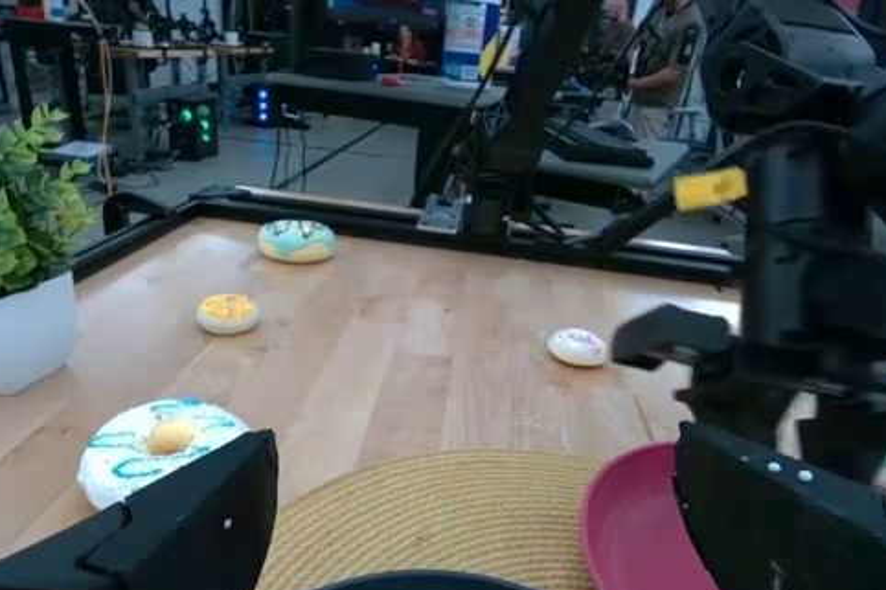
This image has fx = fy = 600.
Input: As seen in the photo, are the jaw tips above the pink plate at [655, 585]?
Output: Yes.
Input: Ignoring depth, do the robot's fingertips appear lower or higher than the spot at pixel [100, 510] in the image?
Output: Higher.
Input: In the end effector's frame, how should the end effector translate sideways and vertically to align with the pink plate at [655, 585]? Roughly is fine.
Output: 4 in right, 6 in down.
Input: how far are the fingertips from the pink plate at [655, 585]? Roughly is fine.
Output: Approximately 9 in.
